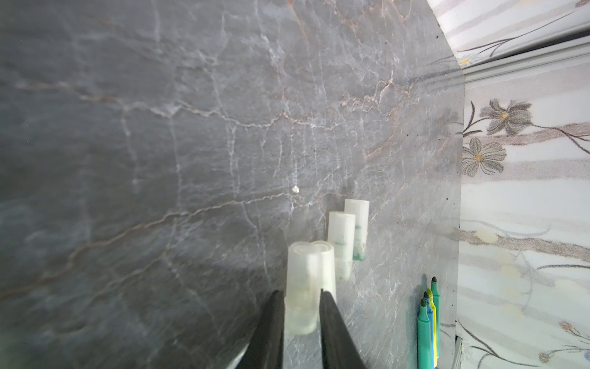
How far must I translate sideways so my jaws align with the white cylindrical plastic cap located at (341, 220) (cm)?
2.4 cm to the right
What's the horizontal offset of the green marker located at (425, 356) from the tool tip in this view (cm)?
16.9 cm to the right
If we only count the gripper's forward direction, how far is the green marker located at (425, 356) from the fingertips (cm)?
Roughly 8.7 cm
Tell me the distance between the camera and the white cylindrical plastic cap located at (341, 220). Report lengths in cm.
Roughly 11.9 cm
